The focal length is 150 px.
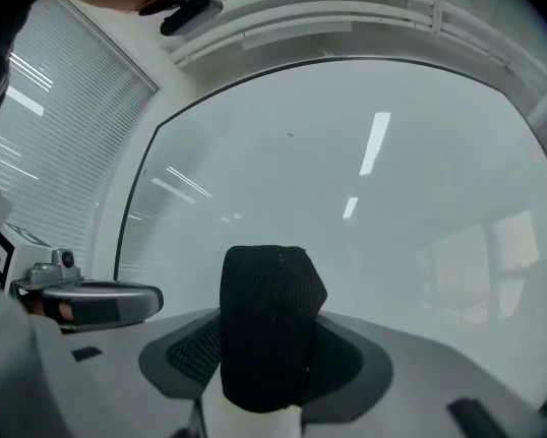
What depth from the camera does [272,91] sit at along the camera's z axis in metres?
0.27

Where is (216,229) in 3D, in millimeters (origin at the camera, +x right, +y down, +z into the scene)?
(-76, 13, 193)

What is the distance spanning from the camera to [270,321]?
0.08m

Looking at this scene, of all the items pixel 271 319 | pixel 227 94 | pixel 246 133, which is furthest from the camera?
pixel 227 94

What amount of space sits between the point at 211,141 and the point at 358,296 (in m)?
0.32

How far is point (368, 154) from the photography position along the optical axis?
166 millimetres

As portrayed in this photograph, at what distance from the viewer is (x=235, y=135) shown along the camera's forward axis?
0.25 metres

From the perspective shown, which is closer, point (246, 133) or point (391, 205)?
point (391, 205)

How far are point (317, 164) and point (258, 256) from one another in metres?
0.14

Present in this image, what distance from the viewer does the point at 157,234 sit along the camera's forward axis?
23.2 centimetres

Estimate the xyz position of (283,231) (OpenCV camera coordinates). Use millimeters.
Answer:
(11, 13, 166)

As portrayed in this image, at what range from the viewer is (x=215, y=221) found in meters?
0.20

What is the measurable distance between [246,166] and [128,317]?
21.8 cm

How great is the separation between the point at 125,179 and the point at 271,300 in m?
0.88

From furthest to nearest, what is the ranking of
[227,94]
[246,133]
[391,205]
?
[227,94]
[246,133]
[391,205]

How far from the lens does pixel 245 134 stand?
9.40 inches

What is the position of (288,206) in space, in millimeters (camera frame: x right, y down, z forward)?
(17, -14, 173)

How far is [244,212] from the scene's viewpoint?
0.617 ft

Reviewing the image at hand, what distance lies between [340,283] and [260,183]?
146 millimetres

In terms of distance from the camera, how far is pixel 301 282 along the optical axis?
8.6cm

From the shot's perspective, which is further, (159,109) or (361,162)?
(159,109)

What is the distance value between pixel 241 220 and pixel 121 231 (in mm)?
357

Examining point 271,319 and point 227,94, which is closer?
point 271,319
